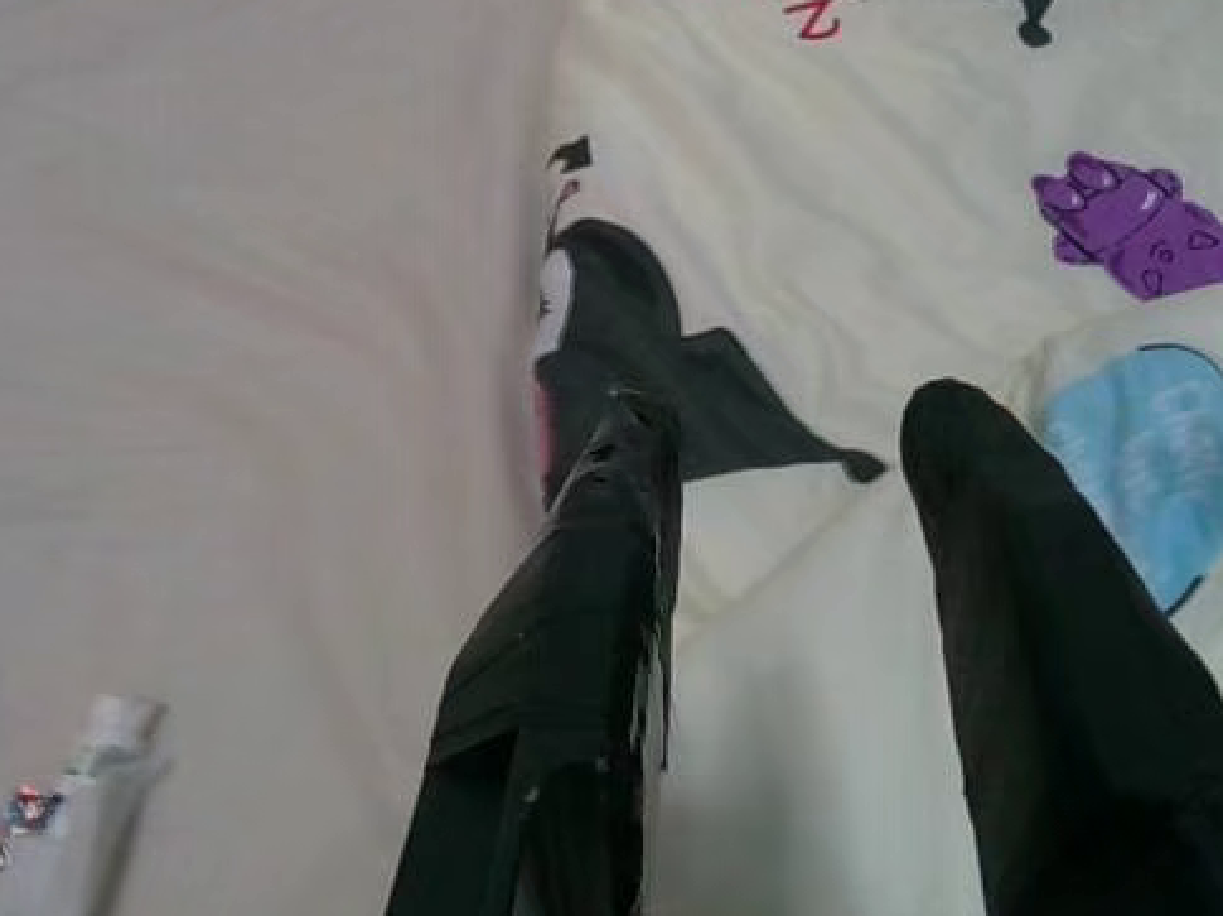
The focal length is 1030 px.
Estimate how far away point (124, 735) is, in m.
0.23
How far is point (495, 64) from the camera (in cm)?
36.7
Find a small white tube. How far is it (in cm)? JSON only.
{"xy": [76, 821], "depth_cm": 21.3}
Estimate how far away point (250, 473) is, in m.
0.27
